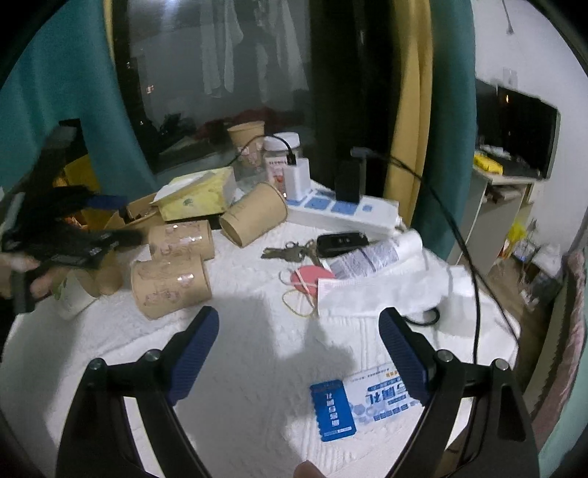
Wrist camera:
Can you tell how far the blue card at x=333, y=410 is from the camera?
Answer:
14.8 cm
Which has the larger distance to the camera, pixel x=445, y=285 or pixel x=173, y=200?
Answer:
Pixel x=173, y=200
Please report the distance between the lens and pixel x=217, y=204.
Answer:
33.4 cm
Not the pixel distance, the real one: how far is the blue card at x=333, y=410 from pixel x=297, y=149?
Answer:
39.2 cm
